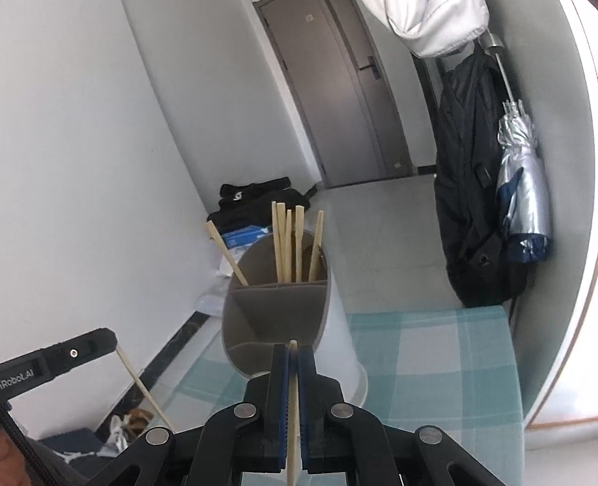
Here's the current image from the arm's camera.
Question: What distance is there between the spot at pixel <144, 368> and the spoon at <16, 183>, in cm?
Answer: I can't find the spoon in this picture.

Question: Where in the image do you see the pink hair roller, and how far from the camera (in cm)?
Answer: I can't answer that: there isn't a pink hair roller in the photo.

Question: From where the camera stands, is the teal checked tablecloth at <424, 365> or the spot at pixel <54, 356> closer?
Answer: the spot at pixel <54, 356>

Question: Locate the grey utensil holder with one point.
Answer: <277, 314>

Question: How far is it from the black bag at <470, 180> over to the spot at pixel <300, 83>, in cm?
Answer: Looks like 234 cm.

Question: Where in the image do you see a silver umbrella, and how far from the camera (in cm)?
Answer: <522, 189>, 29 cm

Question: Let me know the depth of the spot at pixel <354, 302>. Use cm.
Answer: 109 cm or so.

